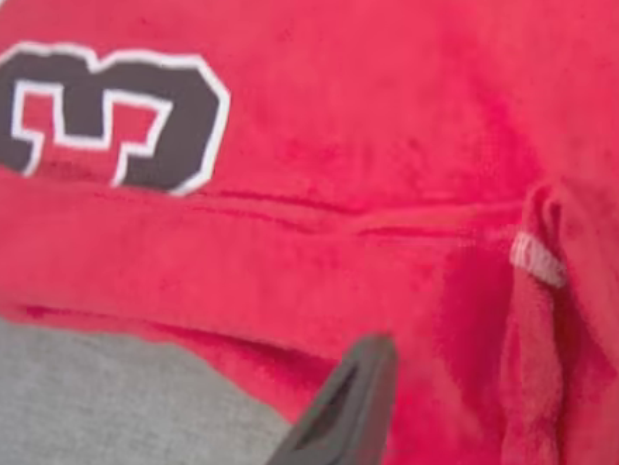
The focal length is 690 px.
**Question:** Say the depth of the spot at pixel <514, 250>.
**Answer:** That's 14.3 cm.

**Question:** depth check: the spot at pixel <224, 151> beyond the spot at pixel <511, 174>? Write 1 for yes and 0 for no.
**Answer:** 1

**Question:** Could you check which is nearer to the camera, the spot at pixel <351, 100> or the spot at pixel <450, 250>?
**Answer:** Should be the spot at pixel <450, 250>.

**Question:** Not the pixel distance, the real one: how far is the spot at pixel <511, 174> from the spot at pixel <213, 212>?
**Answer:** ~7.4 cm

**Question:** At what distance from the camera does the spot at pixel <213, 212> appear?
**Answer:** I'd say 18.4 cm.

